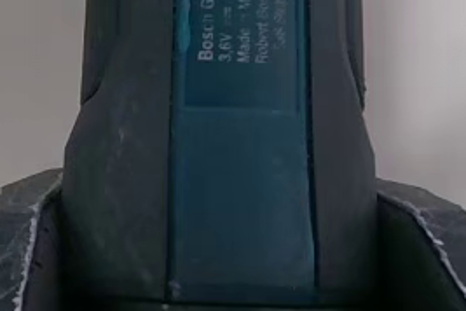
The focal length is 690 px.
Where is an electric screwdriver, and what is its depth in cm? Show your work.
Position in the image: (220, 205)
Endpoints: (80, 110), (361, 108)
Size in the image = √((361 − 80)² + (110 − 108)²) = 281 px
Real size ≈ 3.1 cm
Depth = focal length × real size / size in the image = 690 × 3.1 / 281 = 7.6 cm
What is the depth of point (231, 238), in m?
0.070
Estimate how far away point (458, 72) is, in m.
0.113
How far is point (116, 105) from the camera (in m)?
0.076
